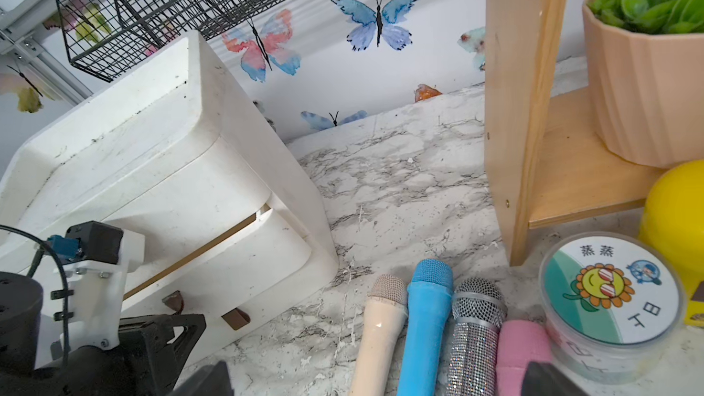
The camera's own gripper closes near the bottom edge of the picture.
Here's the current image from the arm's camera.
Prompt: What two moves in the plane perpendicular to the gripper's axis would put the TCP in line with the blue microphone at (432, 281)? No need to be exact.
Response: right by 66 mm, down by 125 mm

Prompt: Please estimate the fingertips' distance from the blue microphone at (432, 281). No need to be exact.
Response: 243 mm

